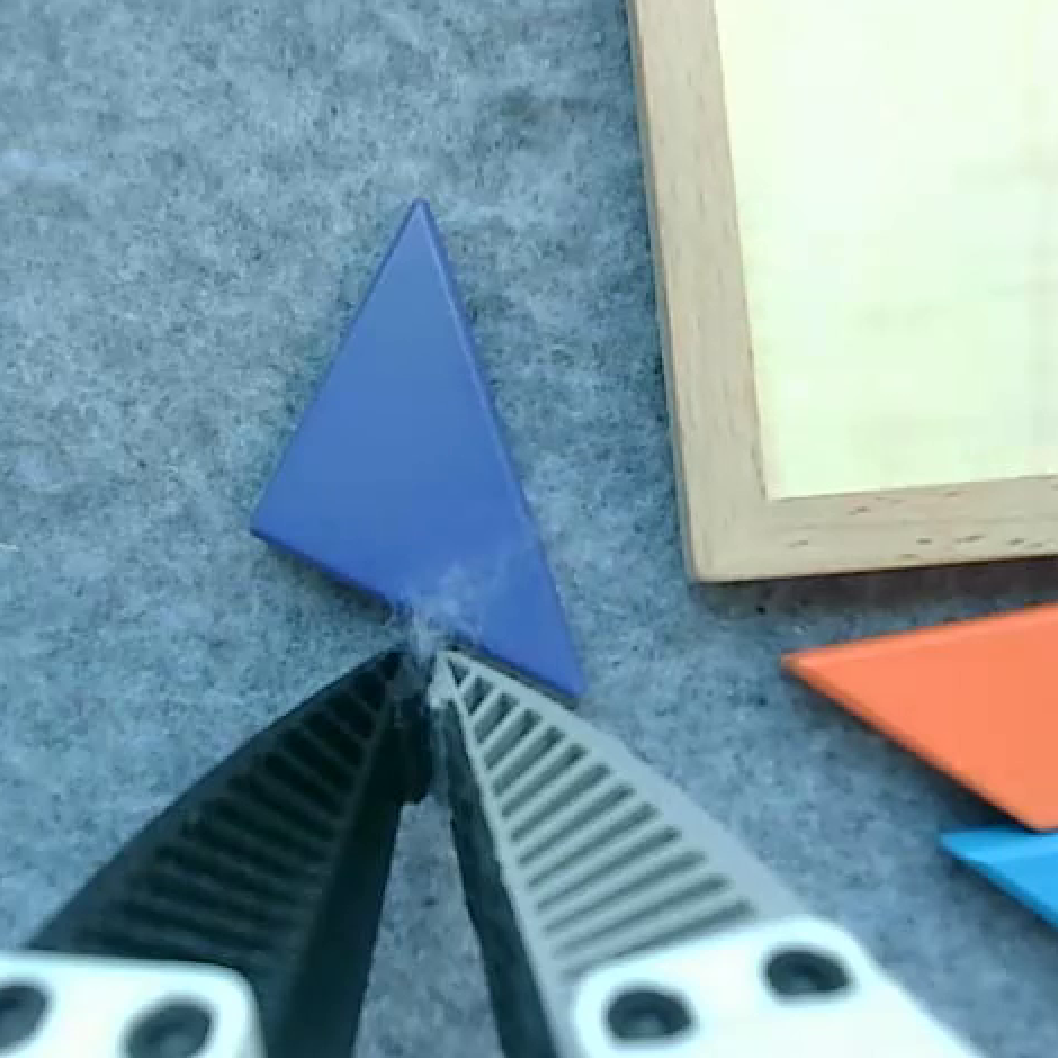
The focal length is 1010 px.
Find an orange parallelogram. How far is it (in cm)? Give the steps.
Position in the image: (1025, 701)
Edge pixels: (993, 617), (1033, 827)
Apparent size = √((1033 - 993)² + (827 - 617)²) = 214 px
Actual size ≈ 2.3 cm
Distance from the camera = focal length · actual size / apparent size = 1010 · 2.3 / 214 = 10.9 cm
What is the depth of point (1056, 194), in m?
0.125
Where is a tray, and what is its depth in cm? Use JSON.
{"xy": [712, 431], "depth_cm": 12.2}
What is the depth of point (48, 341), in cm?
13.5
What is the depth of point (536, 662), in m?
0.120
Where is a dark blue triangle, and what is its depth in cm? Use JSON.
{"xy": [404, 462], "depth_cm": 12.2}
